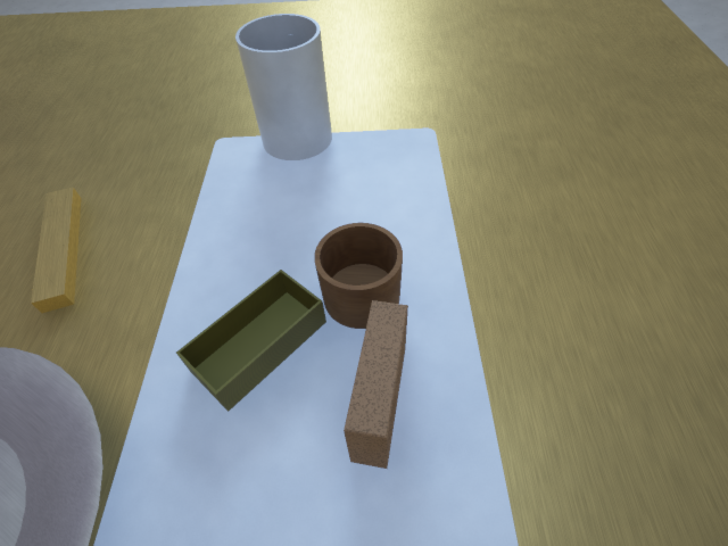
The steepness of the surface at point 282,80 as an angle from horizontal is 90 deg.
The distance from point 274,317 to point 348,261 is 73 millimetres.
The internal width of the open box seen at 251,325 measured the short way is 41 millimetres.
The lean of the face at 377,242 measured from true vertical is 1 deg.
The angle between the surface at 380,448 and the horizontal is 90 deg.
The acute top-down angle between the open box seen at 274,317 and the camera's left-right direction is 48 deg.
